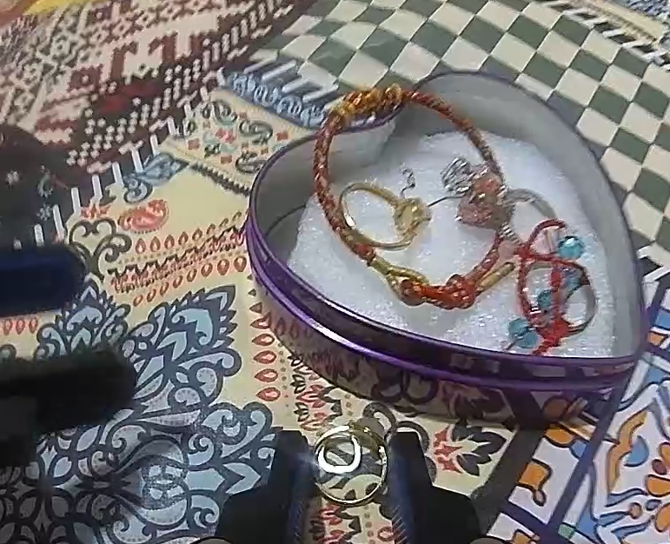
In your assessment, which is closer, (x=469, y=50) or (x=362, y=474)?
(x=362, y=474)

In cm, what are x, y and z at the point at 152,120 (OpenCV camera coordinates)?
(-7.6, -6.5, 21.2)

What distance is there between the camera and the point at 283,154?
132 mm

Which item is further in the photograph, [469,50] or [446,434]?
[469,50]

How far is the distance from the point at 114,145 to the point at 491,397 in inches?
6.73

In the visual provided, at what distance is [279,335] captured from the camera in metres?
0.14

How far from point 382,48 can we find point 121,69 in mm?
125

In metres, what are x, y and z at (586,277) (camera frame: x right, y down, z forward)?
(0.065, 0.001, 0.128)

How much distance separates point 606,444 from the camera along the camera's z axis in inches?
4.92

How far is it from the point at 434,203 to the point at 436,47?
98 millimetres

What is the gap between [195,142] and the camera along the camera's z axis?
199 mm

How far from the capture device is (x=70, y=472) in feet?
0.39

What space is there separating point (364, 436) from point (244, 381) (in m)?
0.03

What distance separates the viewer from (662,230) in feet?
0.53

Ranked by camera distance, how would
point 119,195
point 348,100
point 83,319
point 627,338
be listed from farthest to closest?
point 119,195, point 83,319, point 348,100, point 627,338

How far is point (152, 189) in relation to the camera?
0.617 ft

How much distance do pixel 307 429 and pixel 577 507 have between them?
7.1 centimetres

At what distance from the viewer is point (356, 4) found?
0.726ft

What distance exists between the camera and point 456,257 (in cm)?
13.3

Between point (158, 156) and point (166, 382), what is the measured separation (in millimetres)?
102

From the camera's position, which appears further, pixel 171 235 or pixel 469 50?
pixel 469 50

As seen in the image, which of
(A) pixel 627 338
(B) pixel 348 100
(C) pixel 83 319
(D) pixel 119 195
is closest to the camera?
(A) pixel 627 338

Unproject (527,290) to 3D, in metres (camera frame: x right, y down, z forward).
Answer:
(0.048, 0.004, 0.128)
